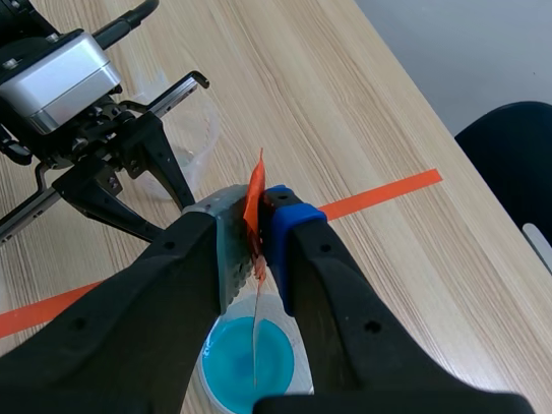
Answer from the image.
Give an estimate of the distance between pixel [518, 97] and pixel [436, 329]. Report lengths in centimeters.
Answer:
87.4 cm
Which is farther away in this picture, pixel [518, 97] or pixel [436, 329]?
Answer:
Pixel [518, 97]
In this image, is pixel [228, 131] over 77 cm away from the camera? Return a boolean.
Answer:
False
I'm trying to tell which is farther from the camera, pixel [375, 235] or pixel [17, 341].
Answer:
Pixel [375, 235]
Need depth of pixel [84, 219] from the camera. Report lengths in centimeters.
Answer:
41.2 cm
Distance of pixel [17, 341] relative to pixel [228, 131]? Report lengths in centimeters.
Answer:
30.0 cm
How far away does pixel [31, 209] sit from the point where this was shot? Report lengths in centimeters.
Answer:
24.3 cm
